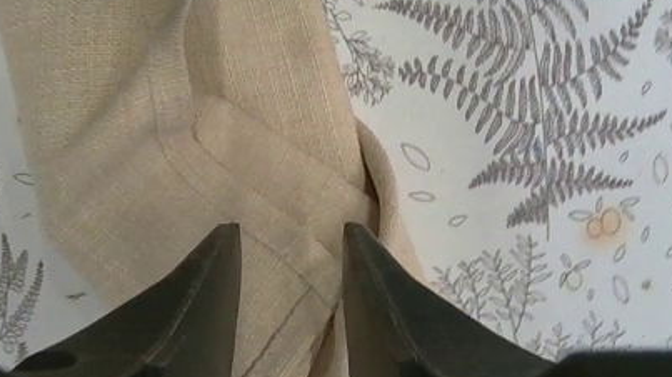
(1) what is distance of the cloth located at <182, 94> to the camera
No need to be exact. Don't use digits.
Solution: one hundred eighty-three millimetres
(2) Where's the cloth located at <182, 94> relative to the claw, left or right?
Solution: left
